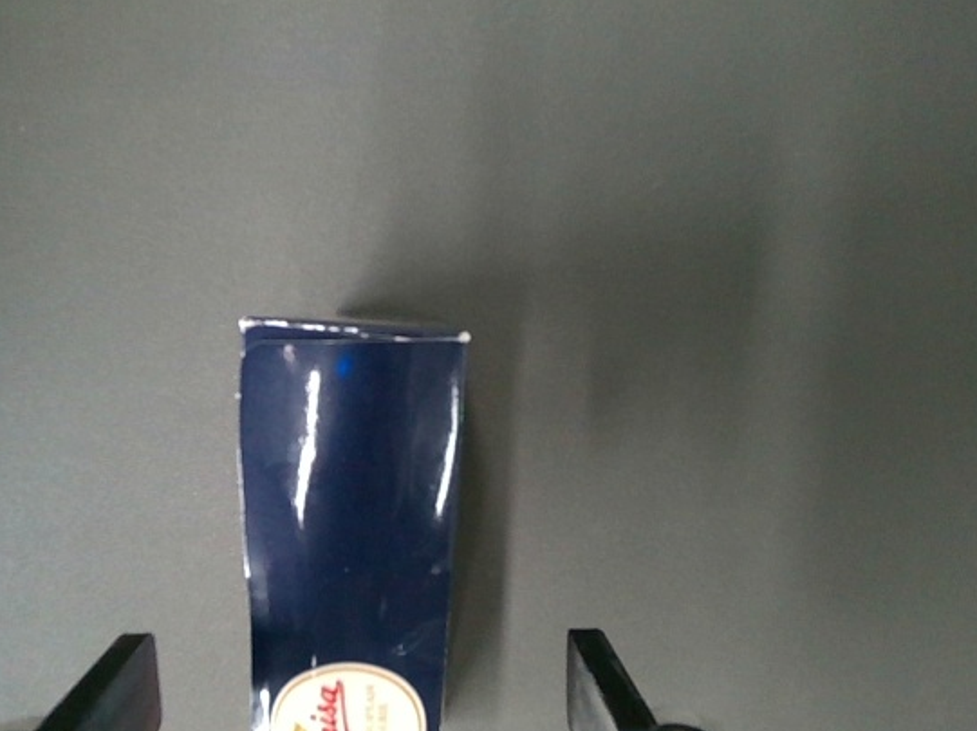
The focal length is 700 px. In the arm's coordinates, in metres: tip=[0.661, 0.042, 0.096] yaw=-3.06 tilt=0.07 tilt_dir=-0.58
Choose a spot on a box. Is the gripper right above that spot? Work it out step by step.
Box: at (356, 598)
Where the gripper would land: (355, 630)
Error right in the picture ≈ 0.004 m
Error up in the picture ≈ 0.019 m
Picture right, in the arm's axes = (cos(yaw), sin(yaw)) = (cos(-3.06), sin(-3.06)) = (-0.997, -0.082)
Picture up, in the arm's axes = (-sin(yaw), cos(yaw)) = (0.082, -0.997)
Move = error right × picture right + error up × picture up = 0.004 × (-0.997, -0.082) + 0.019 × (0.082, -0.997) = (-0.002, -0.019) m
Target = tip + move = (0.661, 0.042) + (-0.002, -0.019) = (0.659, 0.023) m
Distance to move = √((-0.002)² + (-0.019)²) = 0.019 m
Lined up (within 0.02 m)? 0.019 < 0.02, so yes
